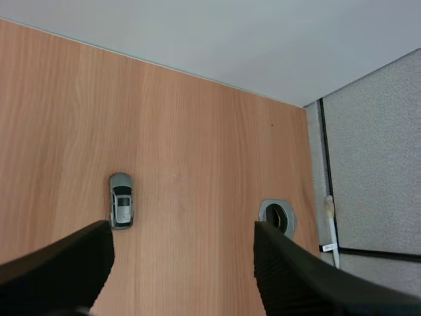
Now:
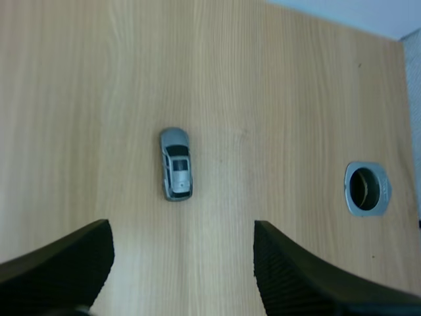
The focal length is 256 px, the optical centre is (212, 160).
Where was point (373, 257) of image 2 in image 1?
hidden
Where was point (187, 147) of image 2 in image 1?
[130, 188]
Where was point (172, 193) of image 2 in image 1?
[115, 223]
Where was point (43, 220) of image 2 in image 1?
[6, 245]
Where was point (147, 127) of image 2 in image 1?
[99, 171]
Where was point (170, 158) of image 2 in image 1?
[116, 196]
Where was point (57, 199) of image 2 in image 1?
[20, 228]
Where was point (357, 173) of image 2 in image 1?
[272, 208]
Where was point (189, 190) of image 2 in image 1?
[130, 221]
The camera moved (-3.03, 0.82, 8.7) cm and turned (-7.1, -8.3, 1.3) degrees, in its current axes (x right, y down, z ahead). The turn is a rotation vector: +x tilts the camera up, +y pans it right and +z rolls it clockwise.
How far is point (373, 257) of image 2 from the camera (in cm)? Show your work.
Same point in image 1: hidden, so can't triangulate
Estimated depth ≈ 32.6 cm
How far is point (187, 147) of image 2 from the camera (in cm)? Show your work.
Same point in image 1: (130, 188)
Lens distortion: small
Corrected for the turn = (130, 188) rotated by (7.1, 8.3, -1.3) degrees = (170, 157)
Shift in x = 170 − 187 = -17 px
Pixels from centre = 170 − 212 = -42 px
Depth = (focal length × move right − pixels from centre × move ahead) / shift = (256 × (-3.03) − (-42) × 8.7) / (-17) = (-775.68 − (-365.4)) / (-17) = -410.28 / (-17) = 24.1 cm
